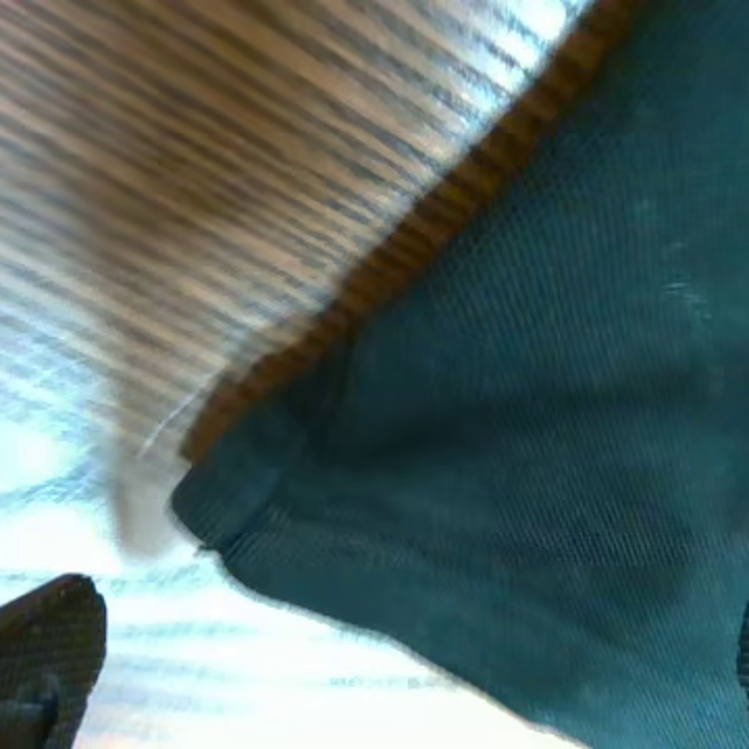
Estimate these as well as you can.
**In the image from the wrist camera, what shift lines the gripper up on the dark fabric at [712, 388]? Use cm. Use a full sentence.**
For the TCP to aim directly at the dark fabric, the required in-plane correction is 4.3 cm to the right and 2.7 cm up.

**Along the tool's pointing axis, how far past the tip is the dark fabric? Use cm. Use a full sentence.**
The dark fabric lies ahead of the gripper tips, along the gripper axis, by 1.8 cm.

